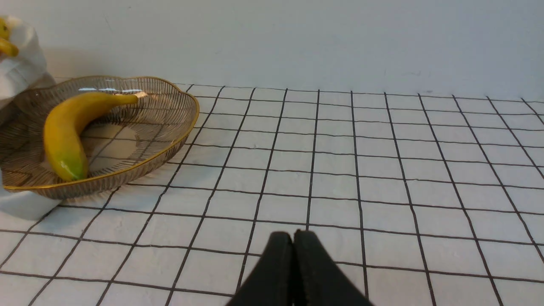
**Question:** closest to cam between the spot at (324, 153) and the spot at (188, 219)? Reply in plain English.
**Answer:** The spot at (188, 219) is nearer.

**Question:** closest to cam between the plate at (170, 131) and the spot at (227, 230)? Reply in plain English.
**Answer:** The spot at (227, 230) is nearer.

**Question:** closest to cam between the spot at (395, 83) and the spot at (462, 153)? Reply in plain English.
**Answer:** The spot at (462, 153) is nearer.

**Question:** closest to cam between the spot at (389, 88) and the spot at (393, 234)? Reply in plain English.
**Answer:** The spot at (393, 234) is nearer.

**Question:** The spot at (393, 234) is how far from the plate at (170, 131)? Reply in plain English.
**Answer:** approx 283 mm

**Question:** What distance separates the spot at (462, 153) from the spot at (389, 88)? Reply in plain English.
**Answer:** Looks like 170 mm.

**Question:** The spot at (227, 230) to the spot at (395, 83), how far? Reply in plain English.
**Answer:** Around 357 mm.

